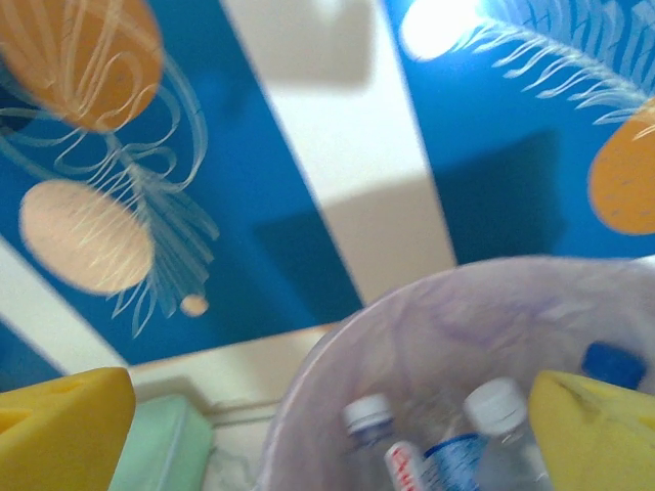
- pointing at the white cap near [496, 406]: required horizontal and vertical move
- Right: 9.4 centimeters and down: 11.0 centimeters
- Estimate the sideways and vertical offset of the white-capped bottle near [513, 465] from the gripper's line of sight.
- Right: 10.1 centimeters and down: 13.3 centimeters
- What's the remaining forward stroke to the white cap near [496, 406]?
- 9.2 centimeters
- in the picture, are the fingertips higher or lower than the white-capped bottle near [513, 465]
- Higher
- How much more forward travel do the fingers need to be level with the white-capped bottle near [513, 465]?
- 7.3 centimeters
